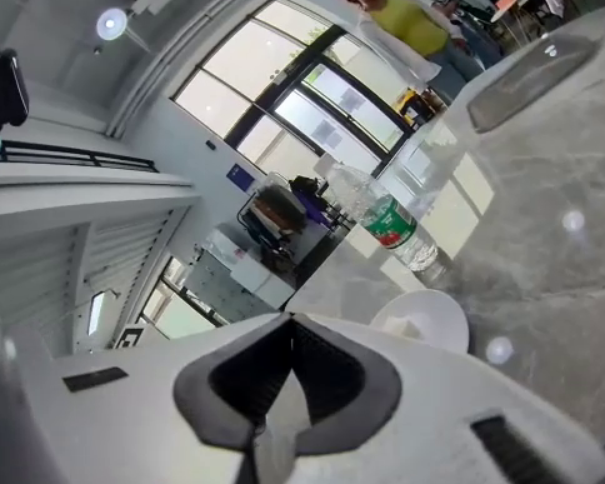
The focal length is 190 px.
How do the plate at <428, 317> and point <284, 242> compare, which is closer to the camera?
The plate at <428, 317>.
